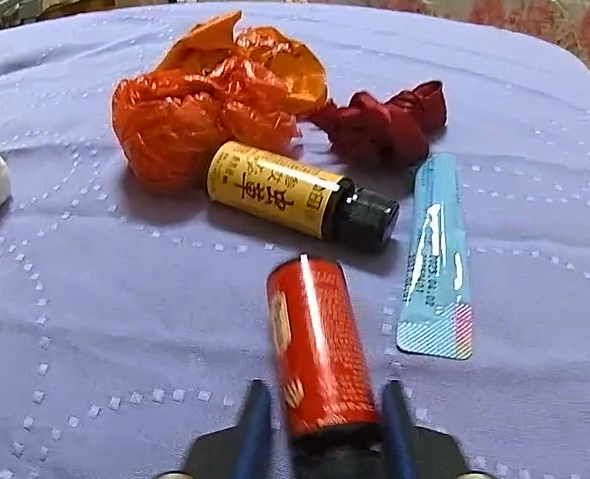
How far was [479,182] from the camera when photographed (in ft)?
0.631

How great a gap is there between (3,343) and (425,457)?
0.465 feet

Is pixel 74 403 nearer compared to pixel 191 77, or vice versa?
pixel 74 403

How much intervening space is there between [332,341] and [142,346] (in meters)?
0.063

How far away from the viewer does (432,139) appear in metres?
0.215

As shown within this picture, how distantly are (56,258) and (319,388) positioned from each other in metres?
0.119

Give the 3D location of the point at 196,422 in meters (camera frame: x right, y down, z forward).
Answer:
(-0.028, 0.050, 0.124)

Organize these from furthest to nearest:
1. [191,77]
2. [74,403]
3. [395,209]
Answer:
[191,77], [395,209], [74,403]

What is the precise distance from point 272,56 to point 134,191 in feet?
0.311

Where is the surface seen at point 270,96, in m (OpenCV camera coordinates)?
(-0.010, -0.060, 0.194)

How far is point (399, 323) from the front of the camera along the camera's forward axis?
0.143 m

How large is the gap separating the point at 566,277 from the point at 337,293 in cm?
9.1

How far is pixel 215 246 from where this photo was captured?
171mm

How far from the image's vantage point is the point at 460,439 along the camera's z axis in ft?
0.383

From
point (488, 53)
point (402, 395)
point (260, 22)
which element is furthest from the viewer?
point (260, 22)

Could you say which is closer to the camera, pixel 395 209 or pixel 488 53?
pixel 395 209

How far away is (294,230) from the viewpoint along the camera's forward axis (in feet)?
0.576

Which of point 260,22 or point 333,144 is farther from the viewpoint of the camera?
point 260,22

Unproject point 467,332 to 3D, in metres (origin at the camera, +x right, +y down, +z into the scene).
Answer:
(0.054, 0.028, 0.140)

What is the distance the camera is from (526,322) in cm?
14.2

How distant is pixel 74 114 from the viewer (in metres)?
0.248

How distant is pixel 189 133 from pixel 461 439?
140mm

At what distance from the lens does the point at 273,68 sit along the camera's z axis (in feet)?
0.750
